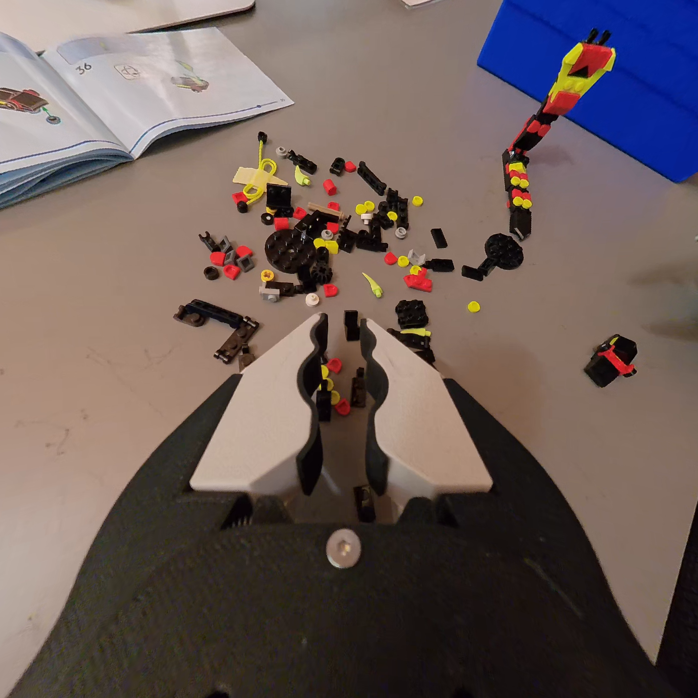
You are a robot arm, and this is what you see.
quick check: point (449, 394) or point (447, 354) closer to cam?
point (449, 394)
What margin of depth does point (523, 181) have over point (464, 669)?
216mm
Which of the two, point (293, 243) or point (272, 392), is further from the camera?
point (293, 243)
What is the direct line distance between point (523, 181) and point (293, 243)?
212mm
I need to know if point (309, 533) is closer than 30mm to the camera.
no
